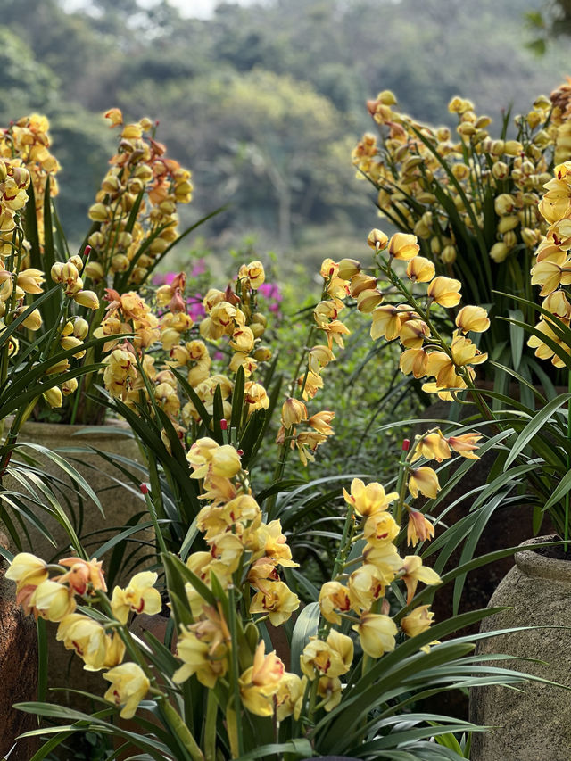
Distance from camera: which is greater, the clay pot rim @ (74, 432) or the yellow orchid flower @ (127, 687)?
The clay pot rim.
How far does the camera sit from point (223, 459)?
1.58 meters.
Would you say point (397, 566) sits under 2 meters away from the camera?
Yes.
